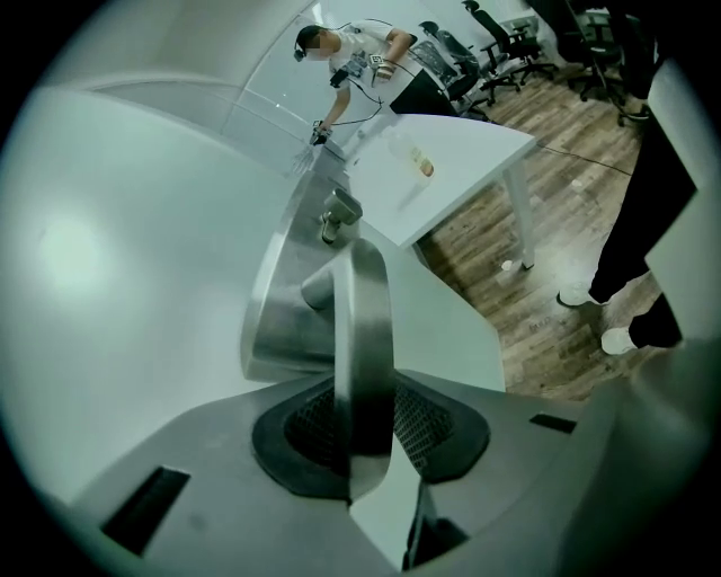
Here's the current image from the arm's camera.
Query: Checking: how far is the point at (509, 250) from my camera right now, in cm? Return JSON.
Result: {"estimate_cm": 83.0}
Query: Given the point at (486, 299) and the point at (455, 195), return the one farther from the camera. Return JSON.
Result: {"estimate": "point at (486, 299)"}
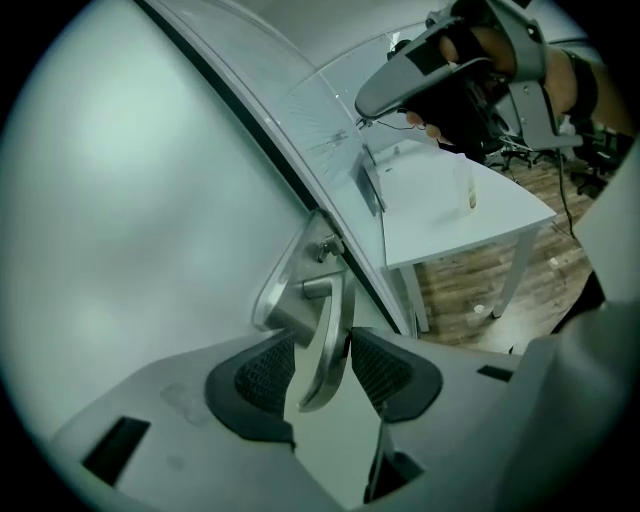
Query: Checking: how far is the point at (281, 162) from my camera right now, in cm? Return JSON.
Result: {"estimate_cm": 19.3}
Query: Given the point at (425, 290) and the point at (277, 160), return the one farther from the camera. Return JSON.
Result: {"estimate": "point at (425, 290)"}
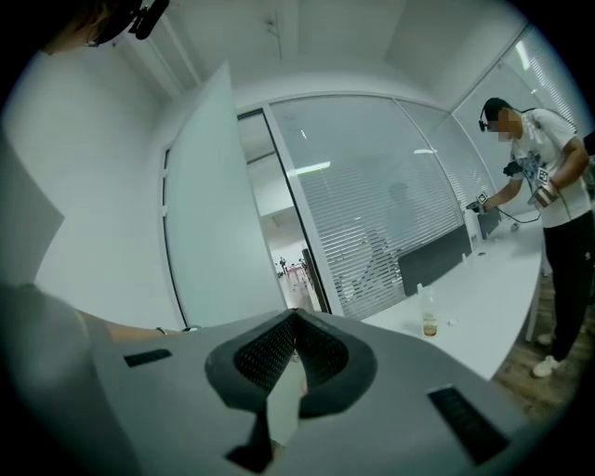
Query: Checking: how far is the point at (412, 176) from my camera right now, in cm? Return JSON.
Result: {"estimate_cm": 76.1}
